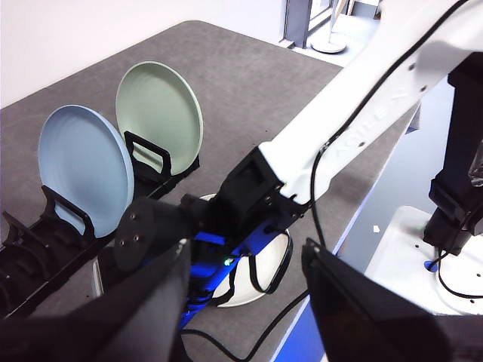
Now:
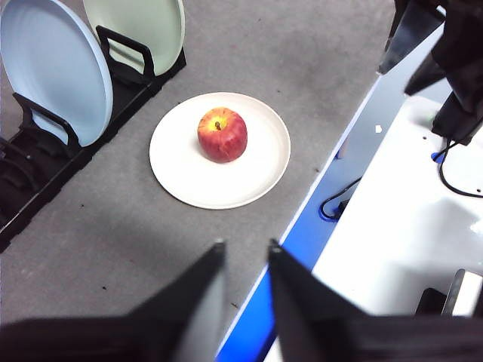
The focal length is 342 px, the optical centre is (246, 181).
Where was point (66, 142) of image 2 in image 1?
[82, 233]
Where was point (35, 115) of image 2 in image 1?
[57, 205]
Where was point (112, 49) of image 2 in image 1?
[135, 151]
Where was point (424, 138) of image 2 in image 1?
[417, 246]
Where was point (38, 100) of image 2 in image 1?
[63, 193]
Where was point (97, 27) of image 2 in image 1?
[125, 132]
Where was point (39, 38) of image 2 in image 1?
[75, 141]
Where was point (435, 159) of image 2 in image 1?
[429, 268]
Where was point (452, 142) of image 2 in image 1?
[443, 252]
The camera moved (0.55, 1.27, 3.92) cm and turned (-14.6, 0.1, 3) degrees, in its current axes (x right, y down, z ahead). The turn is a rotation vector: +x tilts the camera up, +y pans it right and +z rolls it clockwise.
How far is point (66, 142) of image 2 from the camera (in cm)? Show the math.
Same point in image 1: (82, 233)
Lens distortion: small
With the camera's turn undone = (82, 233) rotated by (14.6, -0.1, -3) degrees = (83, 154)
Parallax in x = 83 − 66 = 17 px
Pixels from centre = 83 − 246 = -163 px
Depth = (focal length × move right − pixels from centre × move ahead) ÷ parallax = (342 × 0.55 − (-163) × 3.92) ÷ 17 = (188.1 − (-638.96)) ÷ 17 = 827.06 ÷ 17 = 48.7 cm
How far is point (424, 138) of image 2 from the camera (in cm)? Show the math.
Same point in image 1: (417, 246)
Lens distortion: small
With the camera's turn undone = (417, 246) rotated by (14.6, -0.1, -3) degrees = (415, 149)
Parallax in y = 149 − 138 = 11 px
Pixels from centre = 149 − 181 = -32 px
Depth = (focal length × move down − pixels from centre × move ahead) ÷ parallax = (342 × 1.27 − (-32) × 3.92) ÷ 11 = (434.34 − (-125.44)) ÷ 11 = 559.78 ÷ 11 = 50.9 cm
